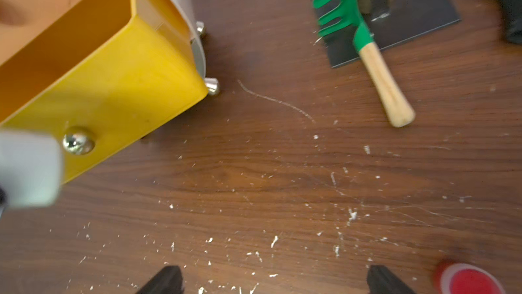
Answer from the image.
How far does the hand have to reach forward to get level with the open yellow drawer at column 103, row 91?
10.9cm forward.
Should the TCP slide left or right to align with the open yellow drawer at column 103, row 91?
Left, as far as I can tell.
